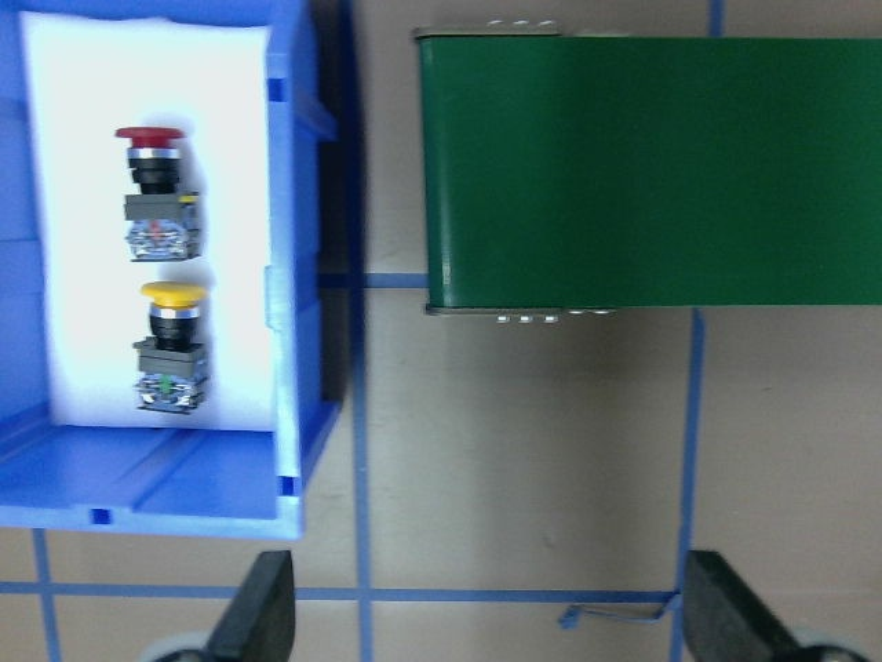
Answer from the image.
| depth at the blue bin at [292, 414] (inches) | 13 |
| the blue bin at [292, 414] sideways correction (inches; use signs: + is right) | -4 |
